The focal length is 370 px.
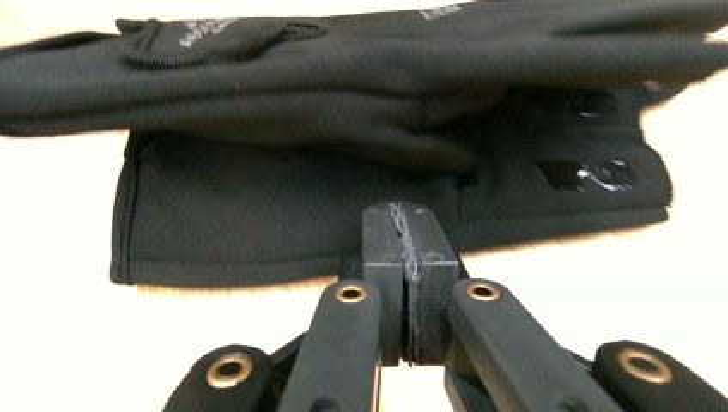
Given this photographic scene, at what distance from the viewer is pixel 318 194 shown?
12.5 centimetres

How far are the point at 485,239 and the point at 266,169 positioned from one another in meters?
0.077

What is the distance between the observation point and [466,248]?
12.3 centimetres

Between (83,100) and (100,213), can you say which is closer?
(83,100)

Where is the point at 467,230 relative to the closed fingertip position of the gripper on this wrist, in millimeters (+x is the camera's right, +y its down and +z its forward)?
(26, 2, 12)

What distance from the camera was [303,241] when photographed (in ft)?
0.381

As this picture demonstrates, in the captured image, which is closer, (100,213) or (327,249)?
(327,249)

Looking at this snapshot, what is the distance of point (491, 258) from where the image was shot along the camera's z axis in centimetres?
12.3

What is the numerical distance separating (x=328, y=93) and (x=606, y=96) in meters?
0.123

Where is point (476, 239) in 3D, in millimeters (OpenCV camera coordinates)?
(37, 11, 123)

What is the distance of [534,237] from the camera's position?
12.3cm

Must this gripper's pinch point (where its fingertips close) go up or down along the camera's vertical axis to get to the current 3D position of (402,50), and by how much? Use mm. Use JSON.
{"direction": "up", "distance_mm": 44}

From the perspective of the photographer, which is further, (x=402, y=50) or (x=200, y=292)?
(x=200, y=292)

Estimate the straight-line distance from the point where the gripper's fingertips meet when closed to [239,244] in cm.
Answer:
4.7

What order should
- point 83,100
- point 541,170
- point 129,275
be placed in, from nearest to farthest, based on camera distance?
point 83,100
point 129,275
point 541,170

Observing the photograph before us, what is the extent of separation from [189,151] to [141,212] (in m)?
0.025

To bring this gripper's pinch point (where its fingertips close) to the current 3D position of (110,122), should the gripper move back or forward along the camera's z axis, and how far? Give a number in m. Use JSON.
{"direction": "back", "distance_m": 0.021}

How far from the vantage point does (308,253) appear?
115 millimetres

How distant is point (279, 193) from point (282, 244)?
0.018 meters

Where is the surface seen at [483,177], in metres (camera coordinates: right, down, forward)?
(0.043, -0.010, 0.133)

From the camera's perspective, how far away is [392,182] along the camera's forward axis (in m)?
0.130

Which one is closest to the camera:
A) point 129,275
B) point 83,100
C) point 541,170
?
point 83,100

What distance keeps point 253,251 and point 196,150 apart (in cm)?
4.3

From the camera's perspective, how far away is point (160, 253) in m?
0.112

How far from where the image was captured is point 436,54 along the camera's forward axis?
89 millimetres

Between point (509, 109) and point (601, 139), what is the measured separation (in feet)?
0.126

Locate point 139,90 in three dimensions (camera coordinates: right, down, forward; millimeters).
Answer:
(-53, -27, 88)
